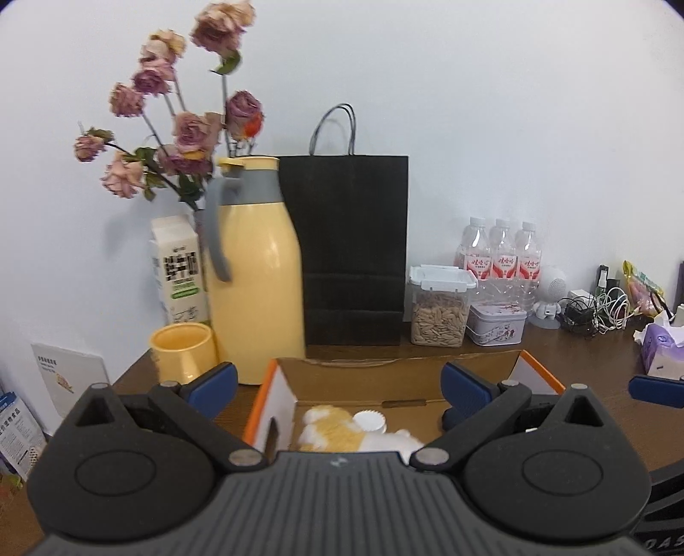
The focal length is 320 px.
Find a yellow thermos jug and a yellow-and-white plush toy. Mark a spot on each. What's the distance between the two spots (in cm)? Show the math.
Yellow thermos jug: at (257, 274), depth ≈ 39.9 cm
Yellow-and-white plush toy: at (329, 432), depth ≈ 25.2 cm
Difference in the image plane ≈ 17.0 cm
Depth difference = 39.9 - 25.2 = 14.7 cm
Distance = √(difference in the image plane² + depth difference²) = √(17.0² + 14.7²) = 22.5 cm
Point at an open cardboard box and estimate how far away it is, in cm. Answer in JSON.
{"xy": [385, 377], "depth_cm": 38.6}
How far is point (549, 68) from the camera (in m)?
0.509
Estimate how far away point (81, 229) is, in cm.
64.4
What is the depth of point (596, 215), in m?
0.604
